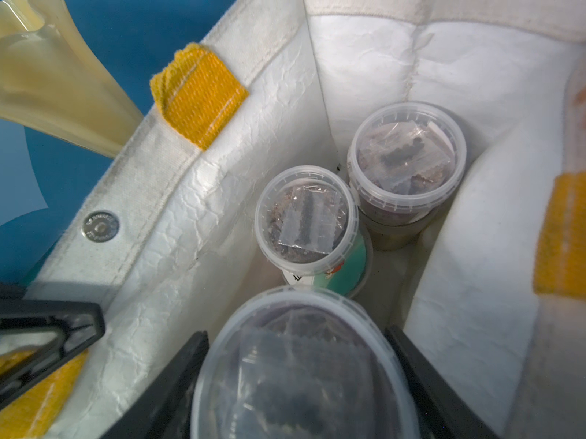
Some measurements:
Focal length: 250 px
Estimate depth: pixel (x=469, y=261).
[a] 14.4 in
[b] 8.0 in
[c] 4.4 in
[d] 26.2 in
[c]
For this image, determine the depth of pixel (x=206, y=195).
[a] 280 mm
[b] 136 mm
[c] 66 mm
[b]
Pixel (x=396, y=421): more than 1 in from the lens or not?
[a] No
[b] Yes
[b]
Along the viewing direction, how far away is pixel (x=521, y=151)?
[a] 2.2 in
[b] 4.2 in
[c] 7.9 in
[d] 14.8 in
[b]
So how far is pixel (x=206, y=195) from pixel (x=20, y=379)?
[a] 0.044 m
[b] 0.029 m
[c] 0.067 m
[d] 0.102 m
[d]
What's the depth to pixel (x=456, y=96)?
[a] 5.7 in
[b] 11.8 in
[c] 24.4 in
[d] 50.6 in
[a]
